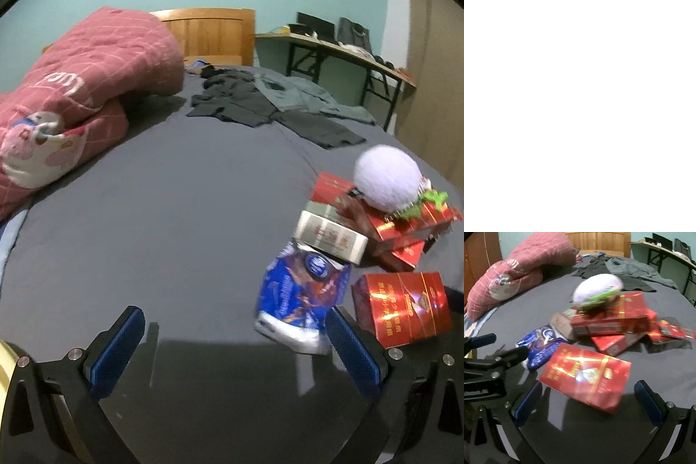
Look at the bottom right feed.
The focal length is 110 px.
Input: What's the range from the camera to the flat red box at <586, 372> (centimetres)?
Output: Approx. 10.3 cm
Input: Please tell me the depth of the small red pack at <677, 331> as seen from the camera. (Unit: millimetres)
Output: Approx. 105 mm
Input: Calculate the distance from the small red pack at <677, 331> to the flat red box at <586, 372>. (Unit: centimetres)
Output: Approx. 13.4 cm
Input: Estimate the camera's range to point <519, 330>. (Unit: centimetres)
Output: Approx. 20.1 cm
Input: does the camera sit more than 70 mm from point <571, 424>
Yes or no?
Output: Yes
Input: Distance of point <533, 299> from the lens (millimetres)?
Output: Approx. 288 mm
